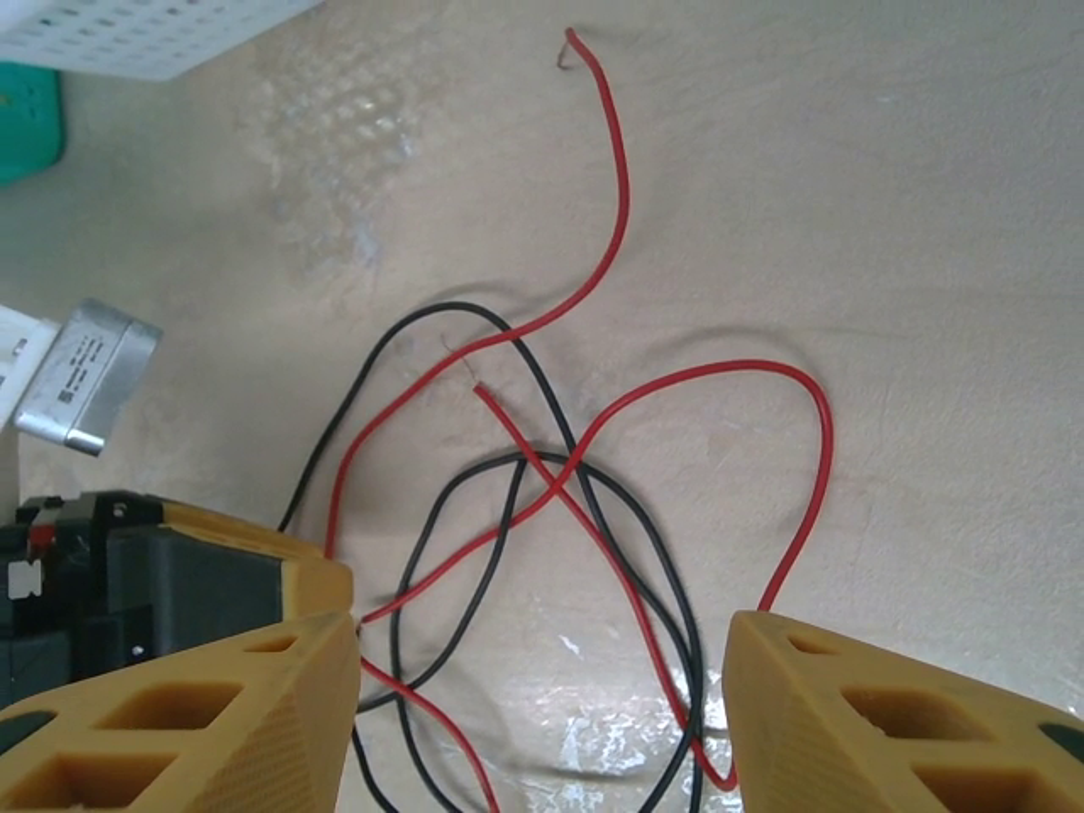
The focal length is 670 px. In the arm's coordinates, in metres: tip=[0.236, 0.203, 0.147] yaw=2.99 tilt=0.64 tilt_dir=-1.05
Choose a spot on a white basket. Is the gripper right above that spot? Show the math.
White basket: at (119, 38)
Where the gripper would land: (721, 513)
Offset right in the image ≈ -0.217 m
Offset up in the image ≈ 0.177 m
Image right, in the arm's axes = (cos(yaw), sin(yaw)) = (cos(2.99), sin(2.99)) = (-0.989, 0.151)
Image up, in the arm's axes = (-sin(yaw), cos(yaw)) = (-0.151, -0.989)
Move = offset right * image right + offset up * image up = -0.217 * (-0.989, 0.151) + 0.177 * (-0.151, -0.989) = (0.188, -0.208) m
Target = tip + move = (0.236, 0.203) + (0.188, -0.208) = (0.424, -0.005) m
Distance to move = sqrt(0.188^2 + (-0.208)^2) = 0.280 m
Lined up (within 0.02 m)? 0.280 >= 0.02, so no
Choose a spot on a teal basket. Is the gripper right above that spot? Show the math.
Teal basket: at (31, 126)
Where the gripper would land: (721, 513)
Offset right in the image ≈ -0.339 m
Offset up in the image ≈ 0.178 m
Image right, in the arm's axes = (cos(yaw), sin(yaw)) = (cos(2.99), sin(2.99)) = (-0.989, 0.151)
Image up, in the arm's axes = (-sin(yaw), cos(yaw)) = (-0.151, -0.989)
Move = offset right * image right + offset up * image up = -0.339 * (-0.989, 0.151) + 0.178 * (-0.151, -0.989) = (0.308, -0.227) m
Target = tip + move = (0.236, 0.203) + (0.308, -0.227) = (0.544, -0.024) m
Distance to move = sqrt(0.308^2 + (-0.227)^2) = 0.383 m
Lined up (within 0.02 m)? 0.383 >= 0.02, so no
